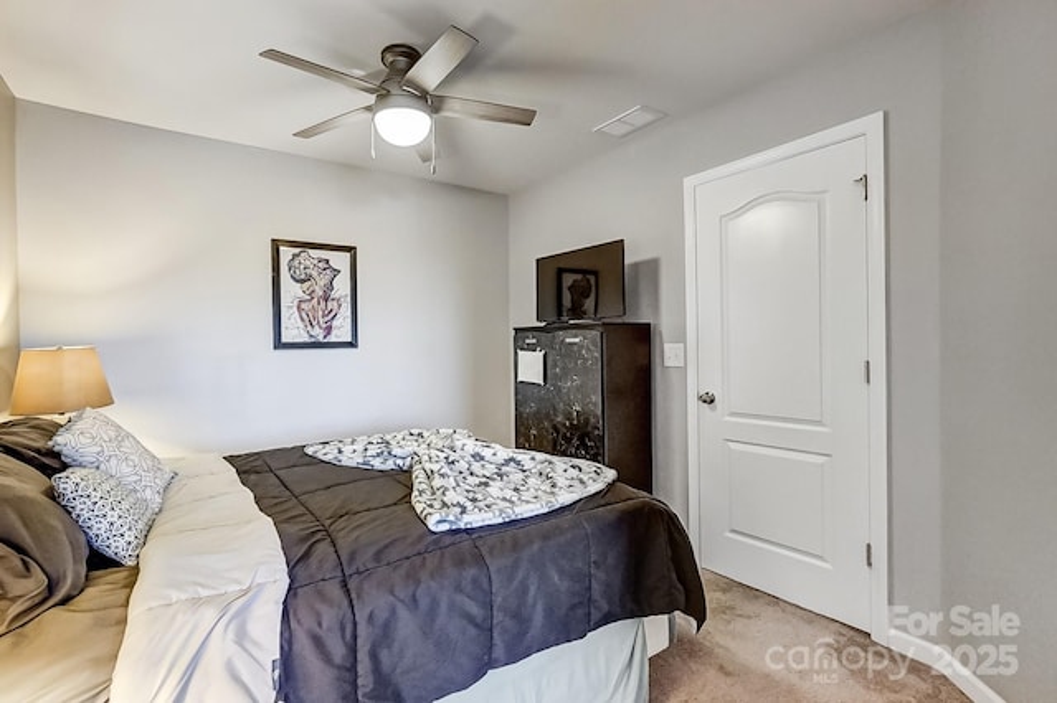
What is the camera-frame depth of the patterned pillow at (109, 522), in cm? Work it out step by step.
Edge pixels: (51, 479), (145, 542)
Physical span parallel to the image plane ~ 28.4 cm
Span in pixels = sqrt((145 - 51)**2 + (542 - 479)**2) = 113 px
Focal length ~ 530 px
Depth = focal length * physical span / span in pixels = 530 * 28.4 / 113 = 133.2 cm
